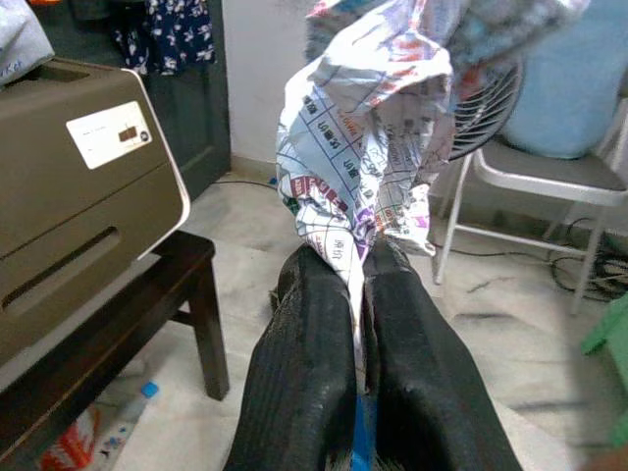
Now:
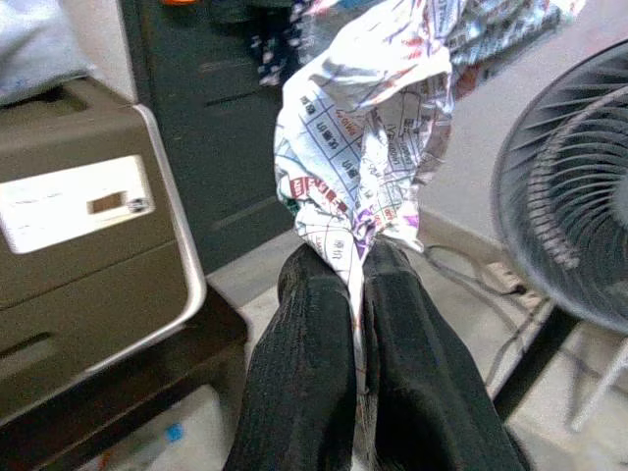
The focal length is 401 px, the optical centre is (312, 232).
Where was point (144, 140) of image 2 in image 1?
[138, 90]
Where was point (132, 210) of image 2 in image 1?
[142, 139]
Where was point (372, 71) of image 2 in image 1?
moved
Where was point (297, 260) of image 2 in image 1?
on the gripper
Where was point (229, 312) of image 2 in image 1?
[193, 236]
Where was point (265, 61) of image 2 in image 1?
[132, 53]
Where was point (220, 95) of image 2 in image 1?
hidden
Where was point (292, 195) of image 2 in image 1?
moved
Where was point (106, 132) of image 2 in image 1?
[116, 85]
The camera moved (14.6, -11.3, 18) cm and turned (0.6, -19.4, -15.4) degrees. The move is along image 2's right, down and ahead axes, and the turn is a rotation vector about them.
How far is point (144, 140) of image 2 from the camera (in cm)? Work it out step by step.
Match in image 1: (138, 90)
Lens distortion: small
Corrected for the turn = (138, 90) rotated by (-0.6, 19.4, 15.4) degrees = (322, 83)
Parallax in x = 322 − 144 = 178 px
Pixels from centre = 322 − 312 = 10 px
Depth = (focal length × move right − pixels from centre × move ahead) / parallax = (401 × 14.6 − 10 × 18) / 178 = (5854.6 − 180) / 178 = 5674.6 / 178 = 31.9 cm
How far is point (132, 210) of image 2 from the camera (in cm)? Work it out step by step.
Match in image 1: (142, 139)
Lens distortion: small
Corrected for the turn = (142, 139) rotated by (-0.6, 19.4, 15.4) degrees = (313, 128)
Parallax in x = 313 − 132 = 181 px
Pixels from centre = 313 − 312 = 1 px
Depth = (focal length × move right − pixels from centre × move ahead) / parallax = (401 × 14.6 − 1 × 18) / 181 = (5854.6 − 18) / 181 = 5836.6 / 181 = 32.2 cm
